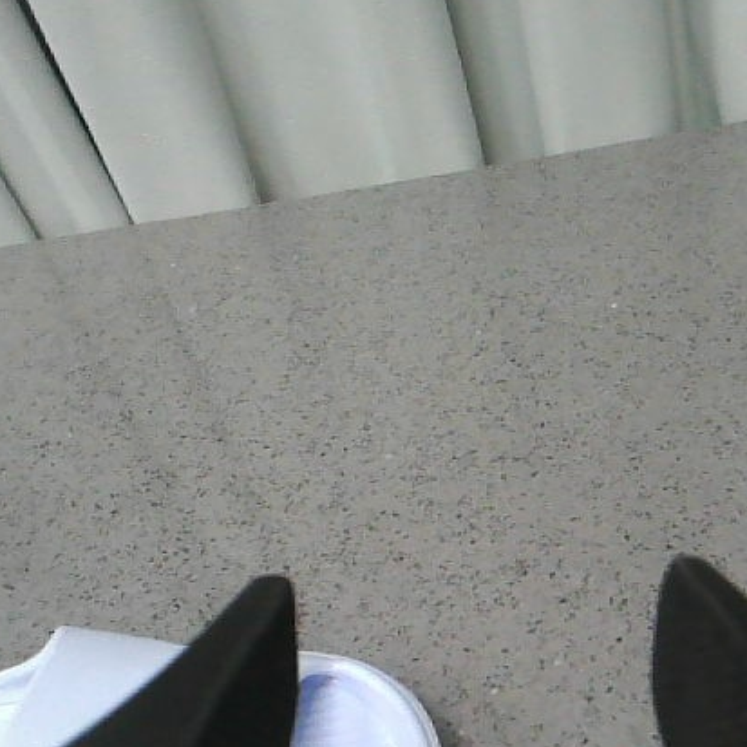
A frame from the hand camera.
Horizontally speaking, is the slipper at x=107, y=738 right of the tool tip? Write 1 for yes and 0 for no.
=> 0
